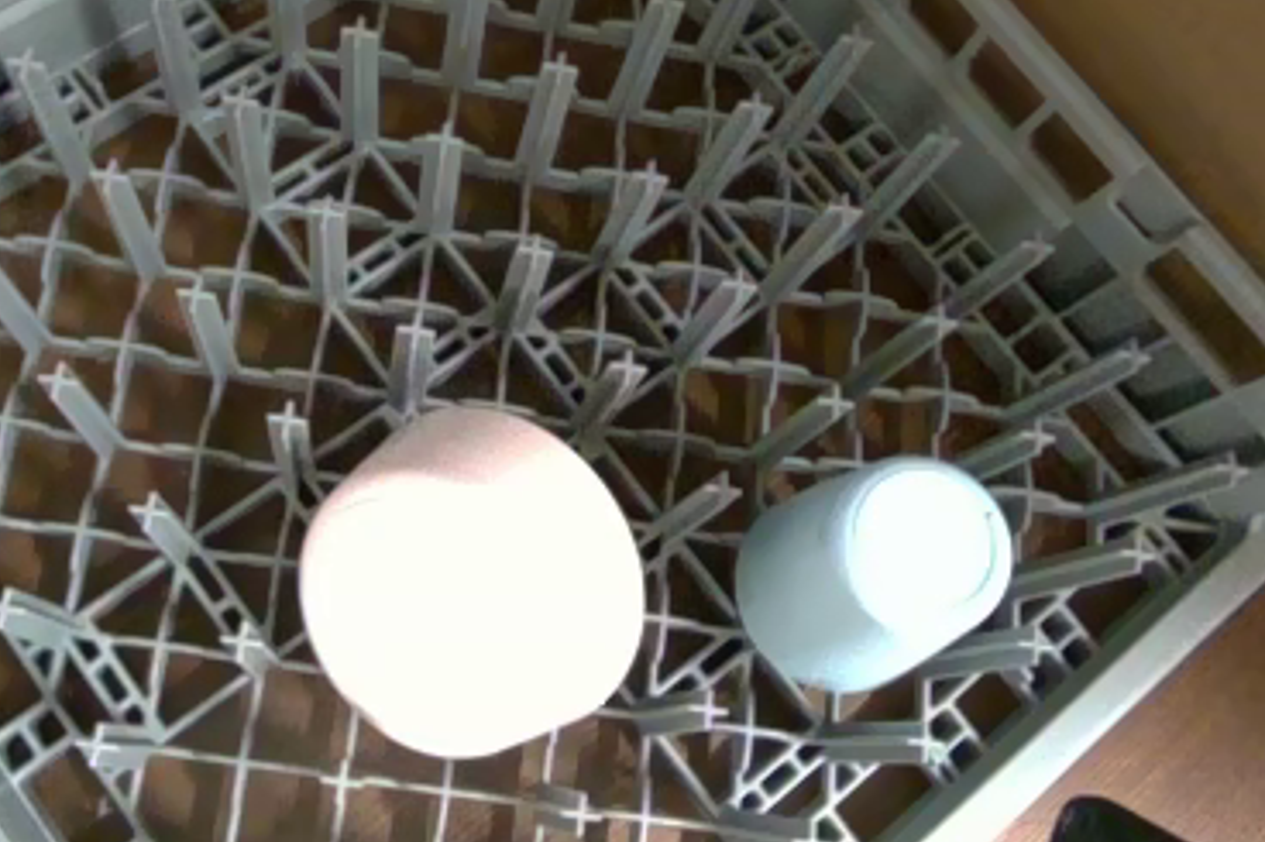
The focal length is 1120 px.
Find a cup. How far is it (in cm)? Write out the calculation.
Location: (874, 572)
Edges: (825, 481), (923, 663)
Apparent size = √((923 − 825)² + (663 − 481)²) = 207 px
Actual size ≈ 6.5 cm
Distance = focal length × actual size ÷ apparent size = 1120 × 6.5 ÷ 207 = 35.2 cm
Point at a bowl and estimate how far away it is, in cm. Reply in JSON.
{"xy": [469, 582], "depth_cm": 35.8}
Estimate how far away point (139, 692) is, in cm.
42.1
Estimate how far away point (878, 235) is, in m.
0.505
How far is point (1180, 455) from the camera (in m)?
0.485
